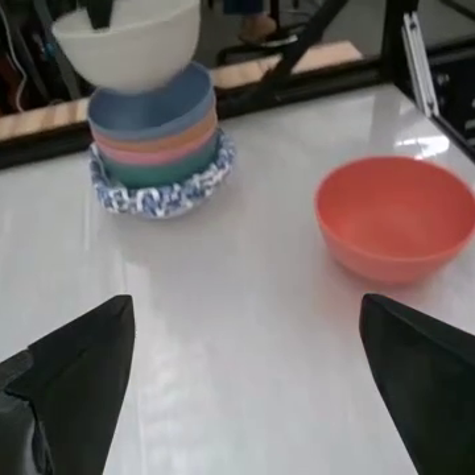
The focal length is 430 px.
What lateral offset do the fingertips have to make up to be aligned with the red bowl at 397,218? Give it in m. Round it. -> 0.20 meters to the right, approximately.
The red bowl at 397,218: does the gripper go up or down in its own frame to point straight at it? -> It's down.
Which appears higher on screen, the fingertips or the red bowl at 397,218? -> The red bowl at 397,218 is higher in the image.
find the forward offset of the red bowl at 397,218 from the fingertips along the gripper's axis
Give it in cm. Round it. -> Approximately 36 centimeters.
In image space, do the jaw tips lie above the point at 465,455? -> Yes.
